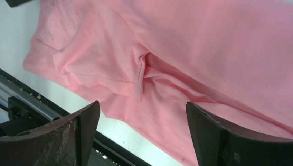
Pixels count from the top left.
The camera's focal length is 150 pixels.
fingertips to the rail @ (32, 101) under 150 millimetres? Return a boolean.

false

